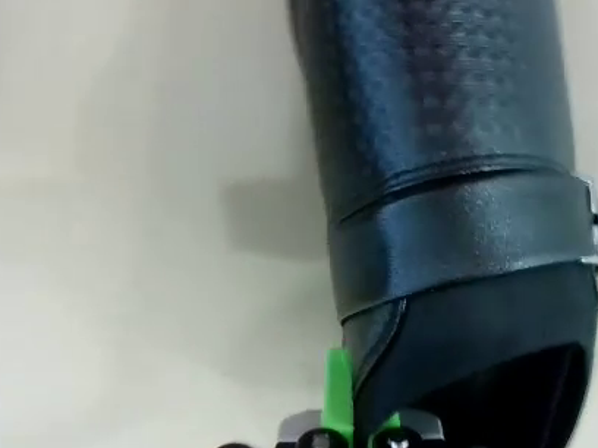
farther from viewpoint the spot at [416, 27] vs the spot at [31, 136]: the spot at [31, 136]
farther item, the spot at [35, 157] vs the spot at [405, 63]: the spot at [35, 157]
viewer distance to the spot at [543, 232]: 9.9 cm
